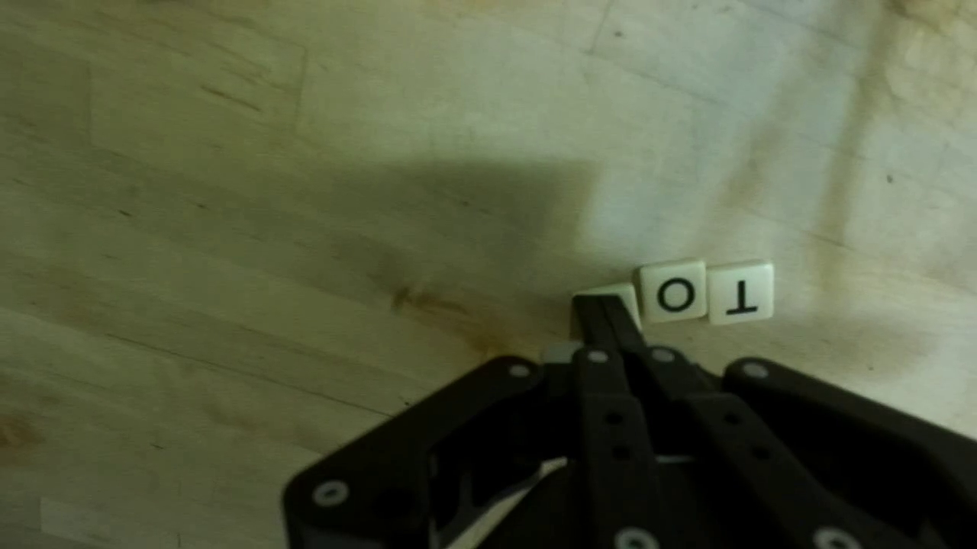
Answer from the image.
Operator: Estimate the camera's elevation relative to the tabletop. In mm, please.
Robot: The camera is at 154 millimeters.
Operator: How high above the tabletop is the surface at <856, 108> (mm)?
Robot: It's 0 millimeters up.
